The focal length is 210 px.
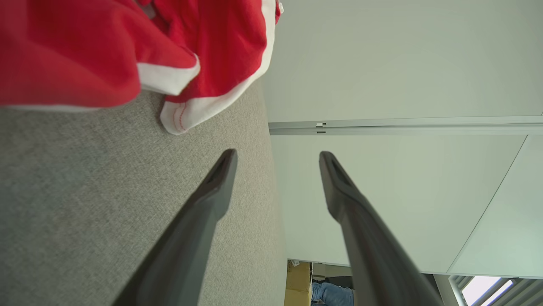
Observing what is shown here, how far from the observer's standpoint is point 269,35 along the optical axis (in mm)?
143

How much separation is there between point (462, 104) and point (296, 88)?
0.510 metres

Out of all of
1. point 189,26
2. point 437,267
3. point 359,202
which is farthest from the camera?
point 437,267

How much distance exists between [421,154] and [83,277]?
35.26 inches

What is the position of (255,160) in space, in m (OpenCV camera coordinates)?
(-0.024, 0.020, 0.319)

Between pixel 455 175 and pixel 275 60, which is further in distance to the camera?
pixel 455 175

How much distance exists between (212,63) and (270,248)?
37.7 cm

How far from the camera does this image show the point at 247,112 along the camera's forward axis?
0.282m

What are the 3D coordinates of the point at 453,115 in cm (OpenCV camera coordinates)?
(57.7, -10.0, 63.2)

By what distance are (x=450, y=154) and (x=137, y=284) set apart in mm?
933

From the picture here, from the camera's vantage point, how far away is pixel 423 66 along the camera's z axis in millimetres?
564

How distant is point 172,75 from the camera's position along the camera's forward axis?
8.1cm

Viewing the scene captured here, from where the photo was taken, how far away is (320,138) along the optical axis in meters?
0.785

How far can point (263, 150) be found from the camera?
36.9cm

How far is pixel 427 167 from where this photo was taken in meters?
0.748

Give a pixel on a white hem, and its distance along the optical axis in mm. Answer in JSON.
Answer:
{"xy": [186, 114], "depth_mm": 125}

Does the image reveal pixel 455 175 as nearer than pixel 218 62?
No

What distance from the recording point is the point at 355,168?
2.686ft
